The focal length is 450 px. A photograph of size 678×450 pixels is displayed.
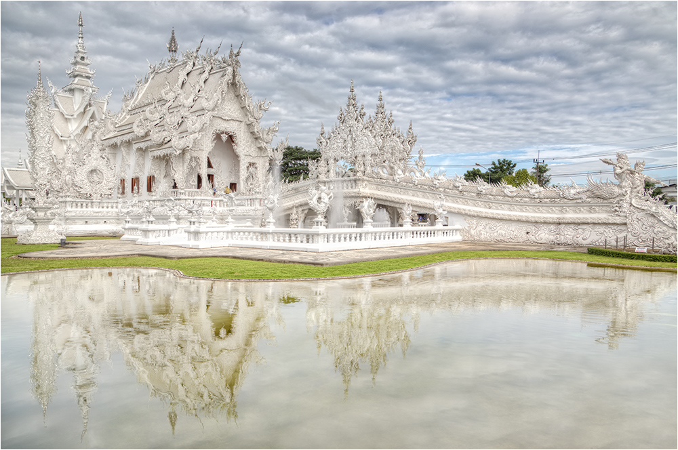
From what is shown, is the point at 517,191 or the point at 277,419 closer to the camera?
the point at 277,419

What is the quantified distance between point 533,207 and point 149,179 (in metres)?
21.9

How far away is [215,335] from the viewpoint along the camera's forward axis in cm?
489

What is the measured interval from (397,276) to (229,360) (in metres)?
5.80

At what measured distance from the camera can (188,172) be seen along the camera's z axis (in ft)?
83.7

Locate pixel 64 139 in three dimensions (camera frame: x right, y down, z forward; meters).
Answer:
(-20.67, -6.46, 34.00)

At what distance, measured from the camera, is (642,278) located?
9.55m

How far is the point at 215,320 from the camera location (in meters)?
5.51

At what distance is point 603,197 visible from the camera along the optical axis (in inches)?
689

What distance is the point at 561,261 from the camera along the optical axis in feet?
42.9

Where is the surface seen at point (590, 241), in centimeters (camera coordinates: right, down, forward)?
(987, 65, 1767)

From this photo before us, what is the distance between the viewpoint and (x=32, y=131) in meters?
24.7

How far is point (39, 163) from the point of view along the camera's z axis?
945 inches

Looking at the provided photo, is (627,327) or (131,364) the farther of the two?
(627,327)

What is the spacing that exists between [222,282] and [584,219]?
15.2m

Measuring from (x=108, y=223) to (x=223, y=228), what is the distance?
1190 cm

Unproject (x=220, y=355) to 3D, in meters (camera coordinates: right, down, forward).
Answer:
(-1.11, 1.23, 4.24)

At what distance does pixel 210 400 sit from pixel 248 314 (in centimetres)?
255

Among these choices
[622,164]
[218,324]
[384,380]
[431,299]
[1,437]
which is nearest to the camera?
[1,437]

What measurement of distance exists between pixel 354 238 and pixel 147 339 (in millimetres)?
10498

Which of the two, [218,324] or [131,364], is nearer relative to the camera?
[131,364]

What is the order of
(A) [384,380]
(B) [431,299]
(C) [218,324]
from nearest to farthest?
(A) [384,380], (C) [218,324], (B) [431,299]

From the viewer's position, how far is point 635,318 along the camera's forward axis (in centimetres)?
593
